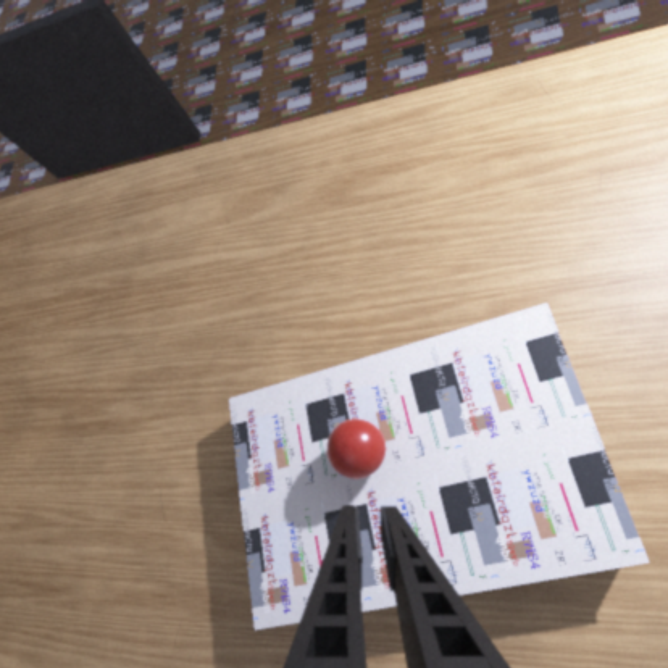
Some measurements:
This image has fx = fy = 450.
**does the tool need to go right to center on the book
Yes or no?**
yes

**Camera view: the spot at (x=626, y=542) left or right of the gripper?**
right

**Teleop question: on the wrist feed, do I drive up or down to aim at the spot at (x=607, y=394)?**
up

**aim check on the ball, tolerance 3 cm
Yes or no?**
yes

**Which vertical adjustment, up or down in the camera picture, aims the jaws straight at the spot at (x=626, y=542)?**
down

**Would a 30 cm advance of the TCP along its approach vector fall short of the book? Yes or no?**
no

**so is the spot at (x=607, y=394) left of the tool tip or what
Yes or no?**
no

